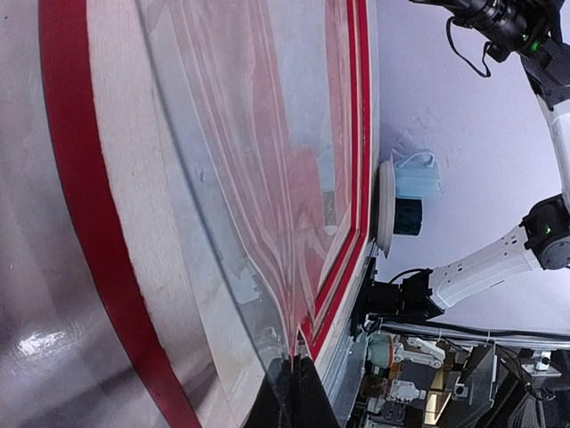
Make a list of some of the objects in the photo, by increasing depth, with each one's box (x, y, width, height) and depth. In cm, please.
- white plate: [377, 155, 18, 103], 55.1 cm
- light blue cup: [395, 149, 45, 51], 57.9 cm

